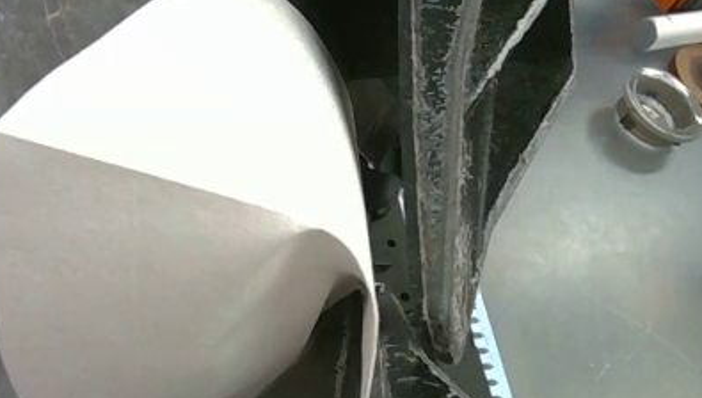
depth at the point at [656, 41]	72.8 cm.
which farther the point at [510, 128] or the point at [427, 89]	The point at [510, 128].
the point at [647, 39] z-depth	74.2 cm.
